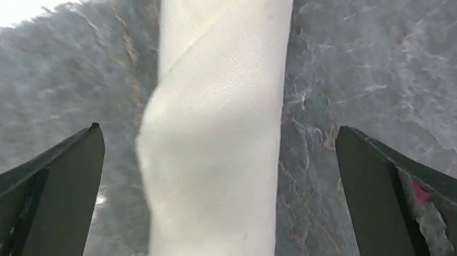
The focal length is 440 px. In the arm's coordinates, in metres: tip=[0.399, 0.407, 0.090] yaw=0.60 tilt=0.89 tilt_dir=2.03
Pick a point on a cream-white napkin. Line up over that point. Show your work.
Cream-white napkin: pixel (209, 135)
Spot straight below the gripper: (210, 134)
Gap right in the image ≈ 0.000 m
Gap up in the image ≈ 0.000 m
Image right, in the arm's axes = (cos(yaw), sin(yaw)) = (cos(0.60), sin(0.60)) = (0.825, 0.565)
Image up, in the arm's axes = (-sin(yaw), cos(yaw)) = (-0.565, 0.825)
Move = gap right × image right + gap up × image up = 0.000 × (0.825, 0.565) + 0.000 × (-0.565, 0.825) = (0.000, 0.000) m
New position = tip + move = (0.399, 0.407) + (0.000, 0.000) = (0.399, 0.407) m
Length of the move = √(0.000² + 0.000²) = 0.000 m
Already lined up (within 0.02 m)? 0.000 < 0.02, so yes
